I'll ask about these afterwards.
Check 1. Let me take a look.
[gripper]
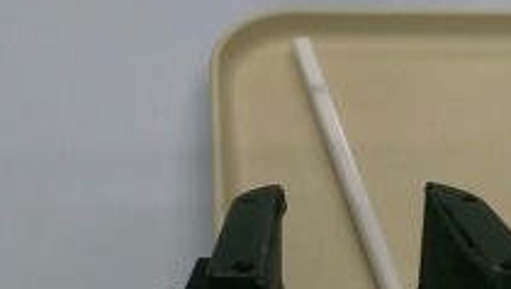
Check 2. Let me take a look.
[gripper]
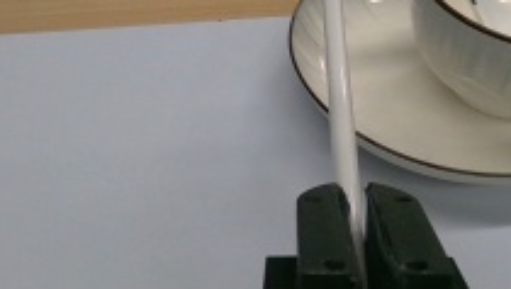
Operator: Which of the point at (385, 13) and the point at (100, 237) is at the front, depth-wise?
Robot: The point at (100, 237).
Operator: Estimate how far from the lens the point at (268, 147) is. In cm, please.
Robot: 26.6 centimetres.
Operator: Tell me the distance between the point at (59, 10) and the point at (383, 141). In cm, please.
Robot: 25.9 centimetres.
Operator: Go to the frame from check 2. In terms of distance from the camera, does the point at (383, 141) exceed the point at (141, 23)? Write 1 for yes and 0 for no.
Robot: 0
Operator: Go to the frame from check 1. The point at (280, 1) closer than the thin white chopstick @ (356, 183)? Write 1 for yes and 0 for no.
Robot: 0
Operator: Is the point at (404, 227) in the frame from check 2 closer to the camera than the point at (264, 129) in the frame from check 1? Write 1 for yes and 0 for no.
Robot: 1
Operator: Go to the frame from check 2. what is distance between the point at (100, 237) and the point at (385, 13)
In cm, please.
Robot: 20.2 centimetres.
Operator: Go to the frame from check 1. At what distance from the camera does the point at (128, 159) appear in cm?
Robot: 18.4 centimetres.
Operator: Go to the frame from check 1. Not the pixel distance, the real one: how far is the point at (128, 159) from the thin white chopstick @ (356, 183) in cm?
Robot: 7.8 centimetres.
